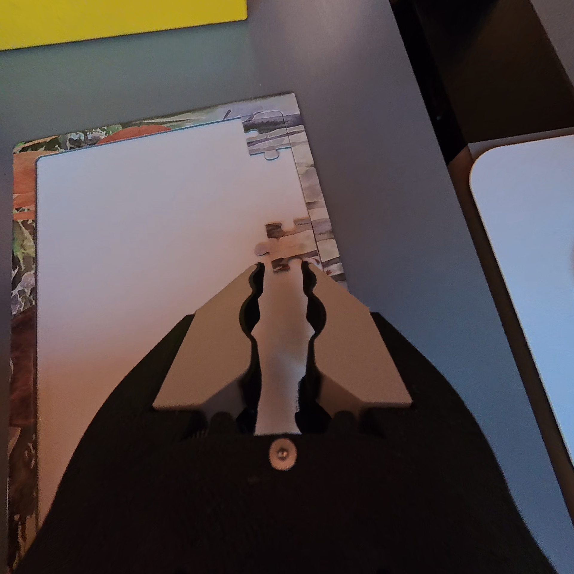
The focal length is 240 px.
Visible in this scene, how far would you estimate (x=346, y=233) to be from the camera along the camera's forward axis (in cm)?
16.6

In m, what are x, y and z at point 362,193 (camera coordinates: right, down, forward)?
(0.054, -0.067, 0.172)

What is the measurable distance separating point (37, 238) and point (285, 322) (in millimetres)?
181

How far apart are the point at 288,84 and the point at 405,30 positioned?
0.12 meters

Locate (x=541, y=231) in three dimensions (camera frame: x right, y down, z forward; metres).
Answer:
(0.171, -0.037, 0.162)

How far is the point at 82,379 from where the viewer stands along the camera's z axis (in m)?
0.15

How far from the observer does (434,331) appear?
0.15 m

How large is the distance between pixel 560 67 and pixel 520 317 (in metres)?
0.21

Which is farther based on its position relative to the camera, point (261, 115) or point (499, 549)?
point (261, 115)

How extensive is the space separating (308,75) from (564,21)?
22.0cm

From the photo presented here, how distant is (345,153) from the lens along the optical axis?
179 mm

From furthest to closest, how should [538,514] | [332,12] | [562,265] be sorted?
1. [332,12]
2. [562,265]
3. [538,514]

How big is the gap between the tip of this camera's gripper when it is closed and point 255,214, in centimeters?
4.7

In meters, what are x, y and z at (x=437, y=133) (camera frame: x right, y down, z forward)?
(0.119, -0.121, 0.190)

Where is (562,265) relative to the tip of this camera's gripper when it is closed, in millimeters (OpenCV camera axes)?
(181, -1, 3)

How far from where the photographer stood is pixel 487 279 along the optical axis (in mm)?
164

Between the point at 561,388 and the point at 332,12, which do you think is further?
the point at 332,12

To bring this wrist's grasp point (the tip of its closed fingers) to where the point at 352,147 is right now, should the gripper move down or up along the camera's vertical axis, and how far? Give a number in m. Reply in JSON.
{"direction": "up", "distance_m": 0.091}

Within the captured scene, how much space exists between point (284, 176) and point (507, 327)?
18.1 centimetres

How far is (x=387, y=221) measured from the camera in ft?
0.55

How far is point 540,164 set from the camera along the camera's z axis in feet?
0.56

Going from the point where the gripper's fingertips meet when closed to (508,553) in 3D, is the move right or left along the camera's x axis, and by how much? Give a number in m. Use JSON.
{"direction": "right", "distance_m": 0.038}

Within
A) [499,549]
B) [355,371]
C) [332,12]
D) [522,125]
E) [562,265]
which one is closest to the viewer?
[499,549]

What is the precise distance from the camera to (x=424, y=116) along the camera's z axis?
0.18 metres

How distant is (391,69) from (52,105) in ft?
0.89

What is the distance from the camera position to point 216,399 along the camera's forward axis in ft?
0.21

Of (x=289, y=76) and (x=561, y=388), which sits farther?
(x=289, y=76)
